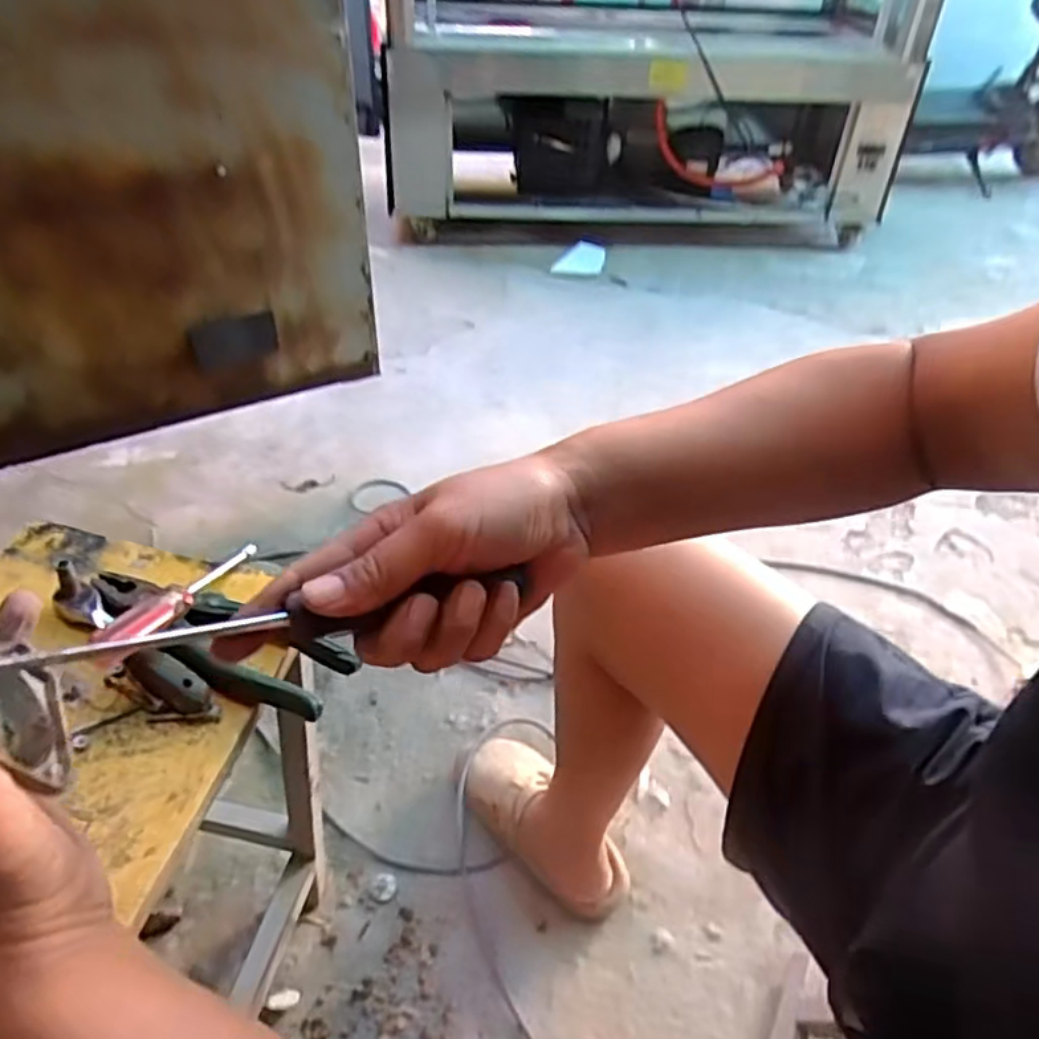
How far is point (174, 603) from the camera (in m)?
0.536
